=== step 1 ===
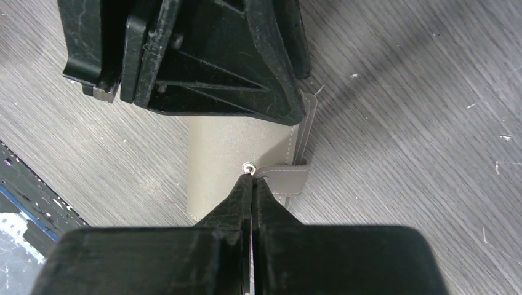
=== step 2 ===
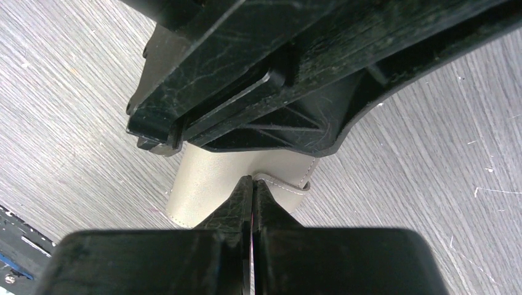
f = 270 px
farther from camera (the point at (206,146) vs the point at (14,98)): The point at (14,98)
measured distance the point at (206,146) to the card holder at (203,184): 7.2 cm
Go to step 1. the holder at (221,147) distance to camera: 18.3 cm
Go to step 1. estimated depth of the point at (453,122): 14.6 cm
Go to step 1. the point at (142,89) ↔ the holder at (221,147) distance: 8.8 cm
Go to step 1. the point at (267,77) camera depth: 11.3 cm
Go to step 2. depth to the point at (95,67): 15.6 cm
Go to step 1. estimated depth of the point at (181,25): 9.0 cm
